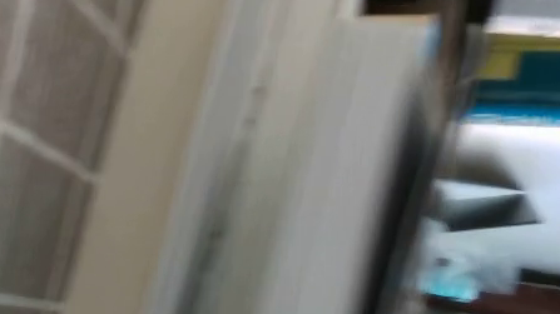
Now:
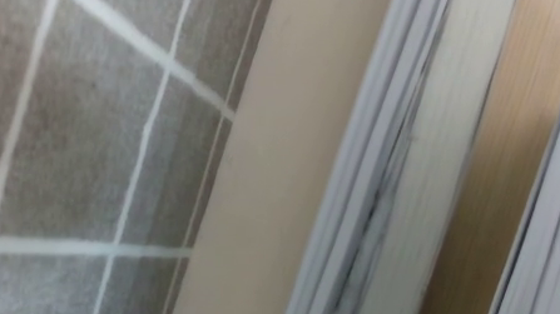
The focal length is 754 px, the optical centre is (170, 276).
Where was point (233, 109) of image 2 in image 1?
[94, 172]
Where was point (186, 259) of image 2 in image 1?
[55, 313]
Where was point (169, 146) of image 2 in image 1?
[13, 200]
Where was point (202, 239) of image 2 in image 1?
[71, 293]
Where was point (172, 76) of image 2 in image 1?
[5, 134]
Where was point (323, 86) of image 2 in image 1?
[172, 148]
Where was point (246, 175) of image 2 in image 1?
[108, 232]
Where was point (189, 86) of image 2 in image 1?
[29, 146]
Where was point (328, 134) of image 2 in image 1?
[178, 190]
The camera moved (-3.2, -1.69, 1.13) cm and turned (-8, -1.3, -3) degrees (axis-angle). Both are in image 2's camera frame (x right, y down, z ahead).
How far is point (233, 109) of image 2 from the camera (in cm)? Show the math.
Match in image 1: (94, 172)
Lens distortion: small
Without the rotation = (94, 172) rotated by (8, 1.3, 3) degrees = (118, 59)
Disparity in x = 118 - 233 = -115 px
Pixels from centre = 118 - 170 = -52 px
Depth = (focal length * move right - pixels from centre * move ahead) / disparity = (754 * (-3.2) - (-52) * 1.13) / (-115) = (-2412.8 - (-58.76)) / (-115) = -2354.04 / (-115) = 20.5 cm
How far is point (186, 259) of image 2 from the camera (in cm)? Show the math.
Match in image 1: (55, 313)
Lens distortion: small
Without the rotation = (55, 313) rotated by (8, 1.3, 3) degrees = (73, 202)
Disparity in x = 73 - 186 = -113 px
Pixels from centre = 73 - 170 = -97 px
Depth = (focal length * move right - pixels from centre * move ahead) / disparity = (754 * (-3.2) - (-97) * 1.13) / (-113) = (-2412.8 - (-109.61)) / (-113) = -2303.19 / (-113) = 20.4 cm
